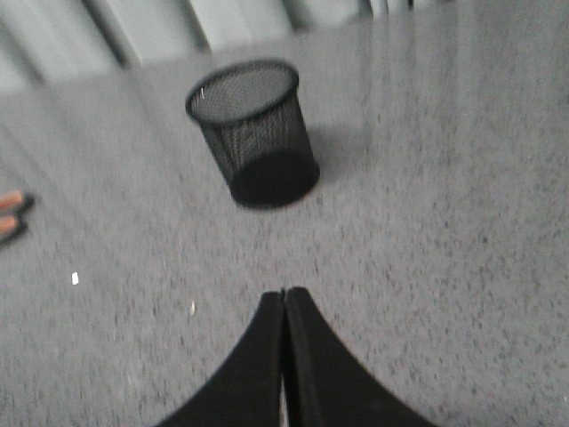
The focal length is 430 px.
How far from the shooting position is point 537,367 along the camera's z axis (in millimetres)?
227

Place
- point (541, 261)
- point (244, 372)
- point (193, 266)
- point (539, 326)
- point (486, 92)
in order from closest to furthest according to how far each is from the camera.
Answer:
point (244, 372), point (539, 326), point (541, 261), point (193, 266), point (486, 92)

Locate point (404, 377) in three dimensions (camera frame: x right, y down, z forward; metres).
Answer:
(0.064, 0.095, 0.240)

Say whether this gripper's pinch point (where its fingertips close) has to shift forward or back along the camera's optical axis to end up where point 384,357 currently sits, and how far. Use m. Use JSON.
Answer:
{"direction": "forward", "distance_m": 0.134}

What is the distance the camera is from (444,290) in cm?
27.2

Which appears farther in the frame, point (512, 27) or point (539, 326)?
point (512, 27)

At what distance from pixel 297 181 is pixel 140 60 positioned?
455 mm

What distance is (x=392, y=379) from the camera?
0.791ft

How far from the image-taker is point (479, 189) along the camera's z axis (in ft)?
1.060

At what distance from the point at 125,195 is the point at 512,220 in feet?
1.117

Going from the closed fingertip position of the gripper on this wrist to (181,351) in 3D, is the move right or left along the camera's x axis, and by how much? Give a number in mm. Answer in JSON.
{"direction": "left", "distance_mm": 70}

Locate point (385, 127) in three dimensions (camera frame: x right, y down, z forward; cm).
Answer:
(9.1, -7.1, 40.6)

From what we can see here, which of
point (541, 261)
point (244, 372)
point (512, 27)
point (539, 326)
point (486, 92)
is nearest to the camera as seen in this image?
point (244, 372)

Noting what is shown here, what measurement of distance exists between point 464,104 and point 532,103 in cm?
5.5

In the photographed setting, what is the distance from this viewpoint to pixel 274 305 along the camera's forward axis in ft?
0.334

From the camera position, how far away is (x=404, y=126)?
0.400 meters

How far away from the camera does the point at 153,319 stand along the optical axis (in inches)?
12.27

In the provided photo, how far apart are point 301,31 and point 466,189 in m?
0.395

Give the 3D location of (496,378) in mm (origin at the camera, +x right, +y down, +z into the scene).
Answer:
(108, 91, 228)

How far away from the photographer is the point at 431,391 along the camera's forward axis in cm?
23.2

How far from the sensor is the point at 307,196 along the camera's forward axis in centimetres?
36.5

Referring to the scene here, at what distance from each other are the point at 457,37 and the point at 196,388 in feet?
1.464

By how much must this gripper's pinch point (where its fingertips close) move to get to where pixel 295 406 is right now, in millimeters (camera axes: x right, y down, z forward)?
(1, 6, -35)

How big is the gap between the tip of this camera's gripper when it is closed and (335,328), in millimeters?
163

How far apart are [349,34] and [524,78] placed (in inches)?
9.42

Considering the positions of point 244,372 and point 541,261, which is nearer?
point 244,372

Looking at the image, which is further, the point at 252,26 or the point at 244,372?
the point at 252,26
